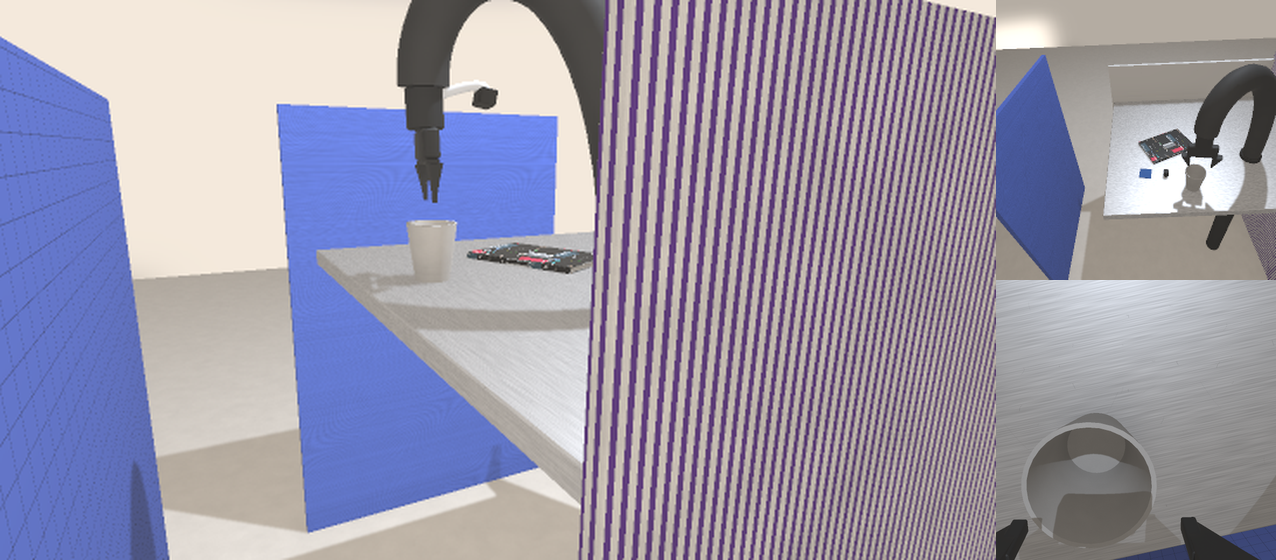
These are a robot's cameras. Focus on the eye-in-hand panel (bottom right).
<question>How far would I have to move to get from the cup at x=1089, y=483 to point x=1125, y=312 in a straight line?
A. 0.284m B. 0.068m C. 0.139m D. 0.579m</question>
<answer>C</answer>
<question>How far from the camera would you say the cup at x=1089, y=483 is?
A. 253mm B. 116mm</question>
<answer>A</answer>
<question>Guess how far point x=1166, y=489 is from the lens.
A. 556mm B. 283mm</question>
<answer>B</answer>
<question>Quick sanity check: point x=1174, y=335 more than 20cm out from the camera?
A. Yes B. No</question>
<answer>A</answer>
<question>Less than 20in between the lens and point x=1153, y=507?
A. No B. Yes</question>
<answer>B</answer>
